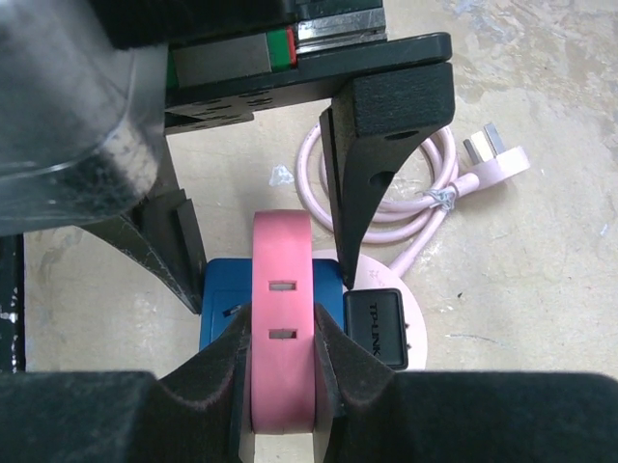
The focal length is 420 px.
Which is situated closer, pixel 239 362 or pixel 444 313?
pixel 239 362

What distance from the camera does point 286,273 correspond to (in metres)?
0.11

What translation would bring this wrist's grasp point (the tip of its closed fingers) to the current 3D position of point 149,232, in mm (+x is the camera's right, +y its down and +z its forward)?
(-44, -28, -11)

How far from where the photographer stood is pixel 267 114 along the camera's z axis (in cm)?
30.3

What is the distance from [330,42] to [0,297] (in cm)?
27.5

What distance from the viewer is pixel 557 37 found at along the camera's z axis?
1.079 feet

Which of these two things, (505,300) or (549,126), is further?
(549,126)

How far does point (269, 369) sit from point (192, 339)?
0.19m

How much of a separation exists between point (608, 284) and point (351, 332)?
0.19 meters

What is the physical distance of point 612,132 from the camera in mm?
303

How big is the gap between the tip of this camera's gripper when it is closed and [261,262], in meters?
0.04

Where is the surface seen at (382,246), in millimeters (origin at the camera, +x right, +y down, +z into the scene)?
(47, 10, 274)

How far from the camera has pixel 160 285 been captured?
0.861ft

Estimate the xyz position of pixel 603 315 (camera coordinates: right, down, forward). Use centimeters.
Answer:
(17.9, 5.2, 26.1)

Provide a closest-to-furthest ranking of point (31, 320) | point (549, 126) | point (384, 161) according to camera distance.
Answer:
point (384, 161)
point (31, 320)
point (549, 126)

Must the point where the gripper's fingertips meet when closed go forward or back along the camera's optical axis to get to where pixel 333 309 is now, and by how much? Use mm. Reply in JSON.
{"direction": "forward", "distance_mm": 23}

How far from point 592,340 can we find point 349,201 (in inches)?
8.42

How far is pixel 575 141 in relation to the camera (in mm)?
300

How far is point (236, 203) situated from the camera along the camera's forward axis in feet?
0.92

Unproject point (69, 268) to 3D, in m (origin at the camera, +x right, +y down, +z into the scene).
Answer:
(-0.157, 0.024, 0.265)

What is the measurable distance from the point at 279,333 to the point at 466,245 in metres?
0.20

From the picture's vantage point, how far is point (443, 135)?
0.29 meters

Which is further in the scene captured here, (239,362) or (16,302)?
(16,302)

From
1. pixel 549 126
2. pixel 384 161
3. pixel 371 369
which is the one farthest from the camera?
pixel 549 126

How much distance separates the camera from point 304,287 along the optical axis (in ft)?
0.37

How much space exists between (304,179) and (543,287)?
0.17 m

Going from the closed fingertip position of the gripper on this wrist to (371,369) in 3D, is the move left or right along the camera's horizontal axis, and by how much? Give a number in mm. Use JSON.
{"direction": "right", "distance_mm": 21}
